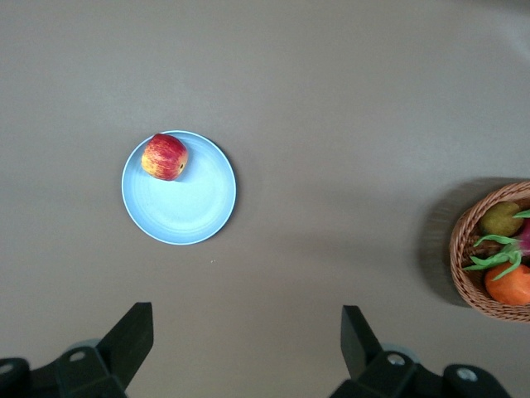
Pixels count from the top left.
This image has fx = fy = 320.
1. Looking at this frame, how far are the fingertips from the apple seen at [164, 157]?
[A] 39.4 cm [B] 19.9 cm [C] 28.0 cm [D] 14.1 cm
[A]
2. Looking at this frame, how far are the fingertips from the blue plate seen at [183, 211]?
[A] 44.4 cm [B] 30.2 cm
[A]
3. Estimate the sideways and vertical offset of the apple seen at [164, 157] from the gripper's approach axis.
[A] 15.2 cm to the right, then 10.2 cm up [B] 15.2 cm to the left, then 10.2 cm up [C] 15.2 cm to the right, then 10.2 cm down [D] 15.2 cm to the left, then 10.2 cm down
[B]
